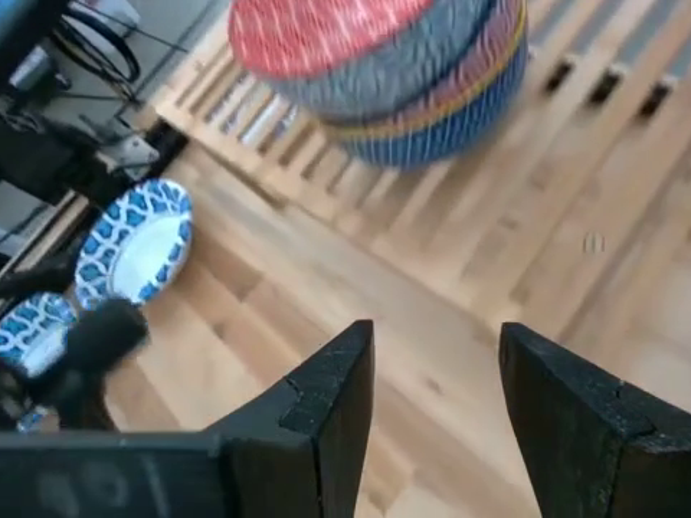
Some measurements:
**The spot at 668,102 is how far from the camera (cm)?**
21.3 cm

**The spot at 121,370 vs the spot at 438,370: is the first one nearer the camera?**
no

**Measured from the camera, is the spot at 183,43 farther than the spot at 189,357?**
yes

